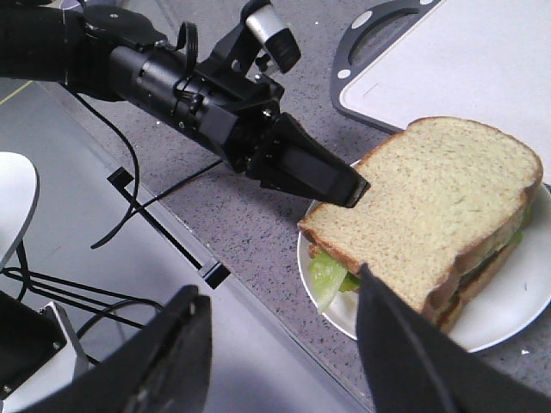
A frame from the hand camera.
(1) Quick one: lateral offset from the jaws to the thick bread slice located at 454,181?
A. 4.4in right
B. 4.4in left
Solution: A
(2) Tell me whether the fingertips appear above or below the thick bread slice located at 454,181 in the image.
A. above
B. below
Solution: B
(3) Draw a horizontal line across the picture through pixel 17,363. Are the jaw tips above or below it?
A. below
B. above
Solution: B
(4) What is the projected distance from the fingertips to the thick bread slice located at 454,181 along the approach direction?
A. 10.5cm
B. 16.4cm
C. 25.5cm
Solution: B
